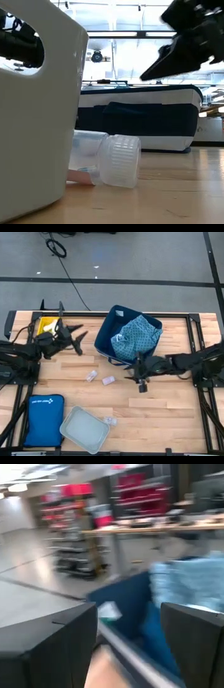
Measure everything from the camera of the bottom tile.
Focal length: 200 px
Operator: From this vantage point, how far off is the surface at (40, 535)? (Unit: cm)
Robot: About 481.3 cm
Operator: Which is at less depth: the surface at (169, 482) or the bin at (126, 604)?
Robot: The bin at (126, 604)
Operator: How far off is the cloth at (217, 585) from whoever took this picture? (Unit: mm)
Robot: About 330 mm
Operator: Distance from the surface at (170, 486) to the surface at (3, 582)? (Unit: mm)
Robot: About 3262 mm
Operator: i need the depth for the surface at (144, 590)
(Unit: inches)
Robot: About 16.5 in
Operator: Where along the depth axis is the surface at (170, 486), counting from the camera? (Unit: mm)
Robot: About 3542 mm
